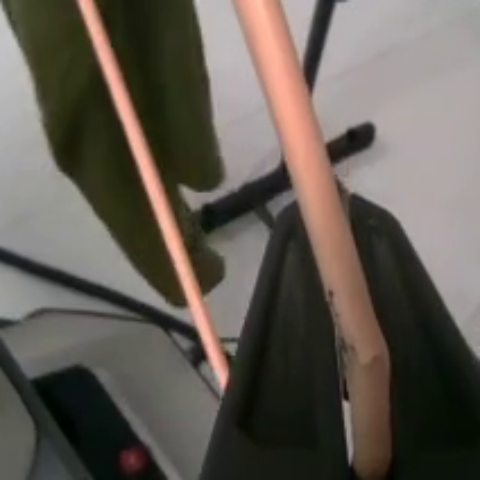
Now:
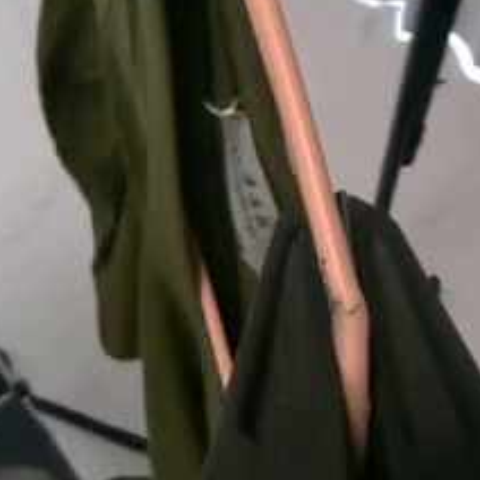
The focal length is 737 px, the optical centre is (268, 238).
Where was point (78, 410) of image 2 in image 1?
[0, 246]
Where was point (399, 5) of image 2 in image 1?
out of view
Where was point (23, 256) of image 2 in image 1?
out of view
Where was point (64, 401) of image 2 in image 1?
out of view
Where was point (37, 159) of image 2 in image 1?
out of view
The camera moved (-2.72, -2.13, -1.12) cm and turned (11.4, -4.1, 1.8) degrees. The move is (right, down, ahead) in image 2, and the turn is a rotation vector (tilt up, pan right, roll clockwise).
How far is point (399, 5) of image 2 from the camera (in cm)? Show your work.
Match in image 1: out of view, so can't triangulate
Depth: about 182.4 cm
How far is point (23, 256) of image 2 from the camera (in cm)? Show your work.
Match in image 1: out of view, so can't triangulate
Depth: about 135.9 cm
